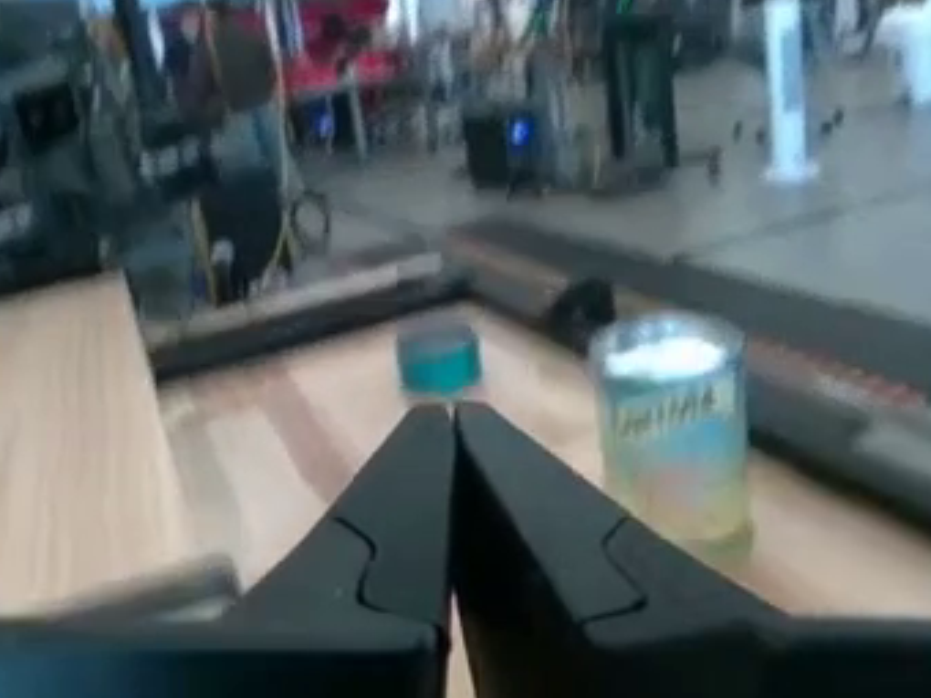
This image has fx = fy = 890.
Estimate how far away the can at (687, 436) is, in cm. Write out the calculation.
True span ~ 6.4 cm
Opposite edges: (605, 441), (747, 434)
Span in pixels = sqrt((747 - 605)**2 + (441 - 434)**2) = 142 px
Distance from the camera = focal length * true span / span in pixels = 890 * 6.4 / 142 = 40.1 cm
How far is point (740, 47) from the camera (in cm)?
491.2
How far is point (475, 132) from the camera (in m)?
4.846
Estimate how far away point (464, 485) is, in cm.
8.4
